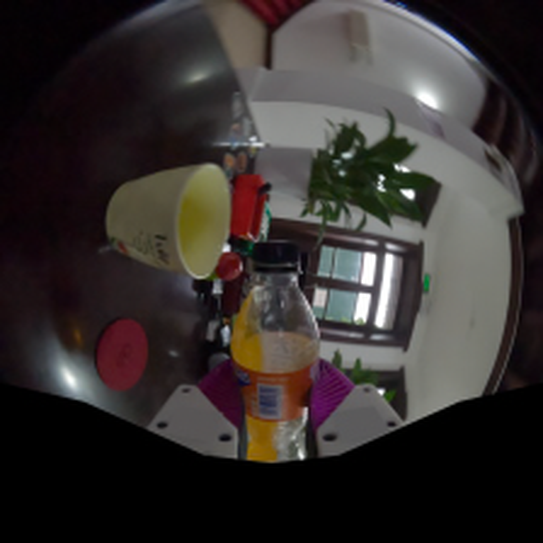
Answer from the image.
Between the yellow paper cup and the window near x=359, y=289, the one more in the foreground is the yellow paper cup.
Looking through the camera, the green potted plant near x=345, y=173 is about 509 millimetres away.
